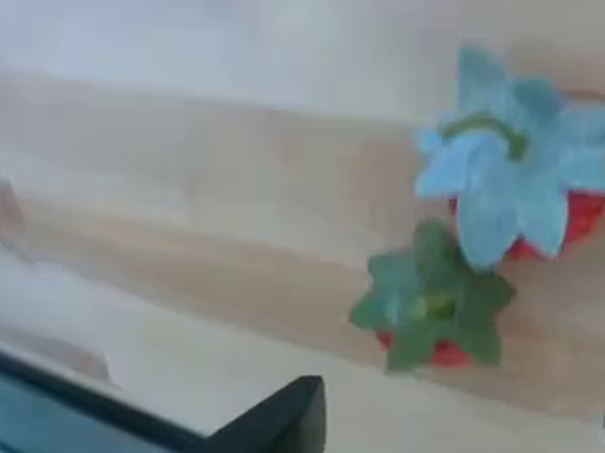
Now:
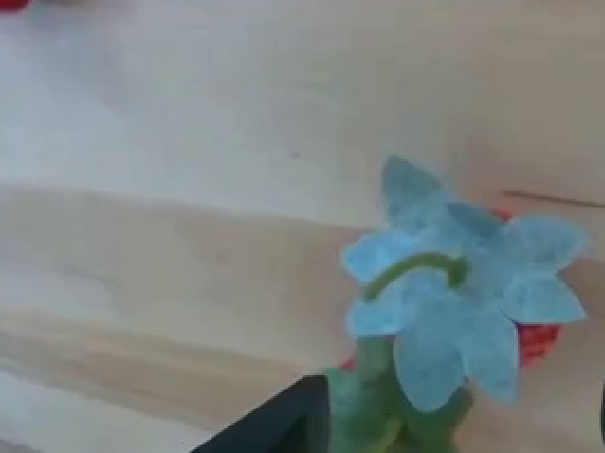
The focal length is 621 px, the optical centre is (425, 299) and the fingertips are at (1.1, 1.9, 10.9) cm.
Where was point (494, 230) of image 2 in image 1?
[554, 111]
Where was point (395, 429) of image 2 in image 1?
[445, 299]
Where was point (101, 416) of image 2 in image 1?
[162, 318]
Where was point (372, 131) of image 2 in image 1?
[452, 29]
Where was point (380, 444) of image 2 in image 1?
[434, 299]
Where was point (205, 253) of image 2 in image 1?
[287, 157]
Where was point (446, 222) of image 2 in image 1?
[511, 104]
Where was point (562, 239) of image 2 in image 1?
out of view
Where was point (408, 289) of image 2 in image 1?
[475, 151]
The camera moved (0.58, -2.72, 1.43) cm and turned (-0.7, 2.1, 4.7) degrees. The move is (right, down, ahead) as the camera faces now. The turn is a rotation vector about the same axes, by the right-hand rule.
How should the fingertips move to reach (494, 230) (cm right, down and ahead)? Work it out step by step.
Match in image 1: (554, 111)
Lens distortion: small
Corrected for the turn = (554, 111) rotated by (0.7, -2.1, -4.7) degrees = (515, 95)
Disparity in y = 95 − 230 = -135 px
Pixels from centre = 95 − 299 = -204 px
Depth = (focal length × move down − pixels from centre × move ahead) ÷ disparity = (621 × (-2.72) − (-204) × 1.43) ÷ (-135) = (-1689.12 − (-291.72)) ÷ (-135) = -1397.4 ÷ (-135) = 10.4 cm
Right of the camera = (x − centre x) × depth ÷ focal length = (494 − 425) × 10.4 ÷ 621 = 1.2 cm
Down from the camera = (y − centre y) × depth ÷ focal length = (230 − 299) × 10.4 ÷ 621 = -1.2 cm
Offset = (right, down, depth) − fingertips = (1.2, -1.2, 10.4) − (1.1, 1.9, 10.9) = (0.1, -3.1, -0.5) cm
Between the fingers? no
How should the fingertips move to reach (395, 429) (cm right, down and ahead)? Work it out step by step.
Match in image 1: (445, 299)
Lens distortion: small
Corrected for the turn = (445, 299) rotated by (0.7, -2.1, -4.7) degrees = (422, 291)
Disparity in y = 291 − 429 = -138 px
Pixels from centre = 291 − 299 = -8 px
Depth = (focal length × move down − pixels from centre × move ahead) ÷ disparity = (621 × (-2.72) − (-8) × 1.43) ÷ (-138) = (-1689.12 − (-11.44)) ÷ (-138) = -1677.68 ÷ (-138) = 12.2 cm
Right of the camera = (x − centre x) × depth ÷ focal length = (395 − 425) × 12.2 ÷ 621 = -0.6 cm
Down from the camera = (y − centre y) × depth ÷ focal length = (429 − 299) × 12.2 ÷ 621 = 2.6 cm
Offset = (right, down, depth) − fingertips = (-0.6, 2.6, 12.2) − (1.1, 1.9, 10.9) = (-1.7, 0.7, 1.3) cm
Between the fingers? maybe
